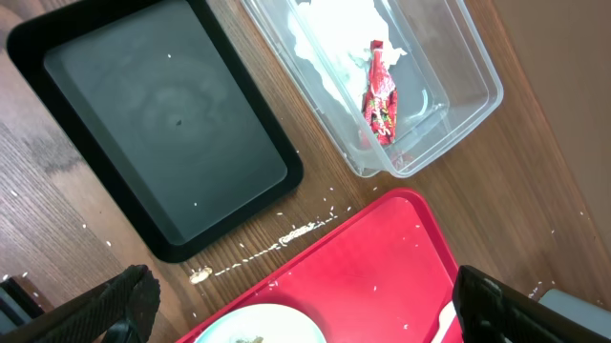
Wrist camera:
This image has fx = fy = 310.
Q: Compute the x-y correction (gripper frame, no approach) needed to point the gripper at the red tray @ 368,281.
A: Right by 87 millimetres; down by 254 millimetres
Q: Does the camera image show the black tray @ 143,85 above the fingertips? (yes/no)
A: Yes
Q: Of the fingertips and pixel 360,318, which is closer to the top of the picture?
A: The fingertips
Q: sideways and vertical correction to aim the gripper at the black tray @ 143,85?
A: Left by 182 millimetres; up by 8 millimetres
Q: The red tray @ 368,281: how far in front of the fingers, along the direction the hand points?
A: 249 millimetres
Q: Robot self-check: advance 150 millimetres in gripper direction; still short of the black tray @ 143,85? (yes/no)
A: Yes
